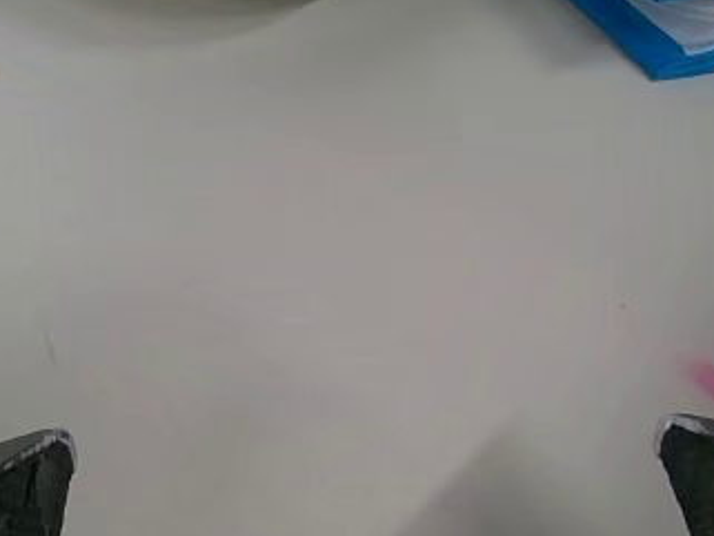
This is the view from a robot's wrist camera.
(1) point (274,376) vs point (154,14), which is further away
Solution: point (154,14)
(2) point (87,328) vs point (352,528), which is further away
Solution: point (87,328)
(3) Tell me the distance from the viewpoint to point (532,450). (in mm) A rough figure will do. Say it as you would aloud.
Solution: one hundred thirty-eight millimetres
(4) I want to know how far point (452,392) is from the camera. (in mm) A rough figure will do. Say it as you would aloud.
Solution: one hundred forty-six millimetres
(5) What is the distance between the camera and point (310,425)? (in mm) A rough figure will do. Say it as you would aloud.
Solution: one hundred thirty-eight millimetres
